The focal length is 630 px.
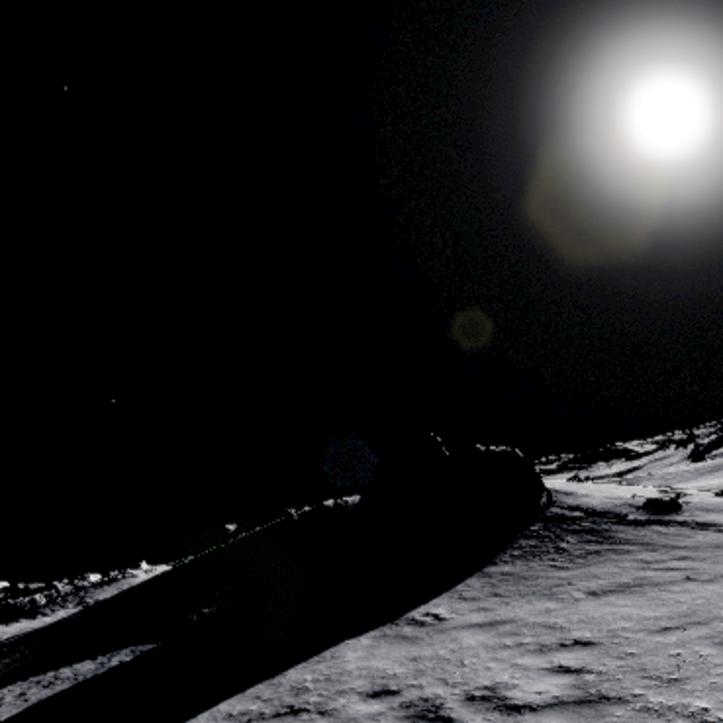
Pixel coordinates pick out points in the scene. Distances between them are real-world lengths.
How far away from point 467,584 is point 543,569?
1.87 m

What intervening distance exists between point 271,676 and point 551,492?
536 inches

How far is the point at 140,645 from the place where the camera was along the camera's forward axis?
15940 mm

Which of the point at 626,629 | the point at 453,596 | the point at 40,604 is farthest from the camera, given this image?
the point at 40,604

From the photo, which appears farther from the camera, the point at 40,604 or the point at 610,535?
the point at 40,604

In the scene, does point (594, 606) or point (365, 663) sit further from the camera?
point (594, 606)

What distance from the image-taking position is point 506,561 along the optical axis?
15.8m

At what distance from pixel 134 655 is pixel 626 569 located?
450 inches

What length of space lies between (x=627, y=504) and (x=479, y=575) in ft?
26.3

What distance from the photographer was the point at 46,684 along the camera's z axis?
46.7ft

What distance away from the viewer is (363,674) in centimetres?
918

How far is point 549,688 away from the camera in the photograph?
721 centimetres

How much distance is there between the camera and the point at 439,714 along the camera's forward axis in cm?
712

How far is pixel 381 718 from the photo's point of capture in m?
7.37

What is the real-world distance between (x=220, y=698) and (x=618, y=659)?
6061 millimetres

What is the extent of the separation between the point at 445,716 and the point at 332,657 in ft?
12.8

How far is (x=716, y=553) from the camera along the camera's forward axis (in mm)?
12939

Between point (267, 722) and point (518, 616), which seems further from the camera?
point (518, 616)

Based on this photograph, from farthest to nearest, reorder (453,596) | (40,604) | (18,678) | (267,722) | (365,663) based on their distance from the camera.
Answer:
1. (40,604)
2. (18,678)
3. (453,596)
4. (365,663)
5. (267,722)

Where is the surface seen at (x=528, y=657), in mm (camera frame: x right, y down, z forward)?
(2382, 4233, 8493)

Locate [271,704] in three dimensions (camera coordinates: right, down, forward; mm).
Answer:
(-1242, 4945, 8884)

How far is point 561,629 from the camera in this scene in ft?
31.1

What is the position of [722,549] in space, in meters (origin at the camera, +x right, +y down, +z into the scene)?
(8.15, 4.31, 13.22)
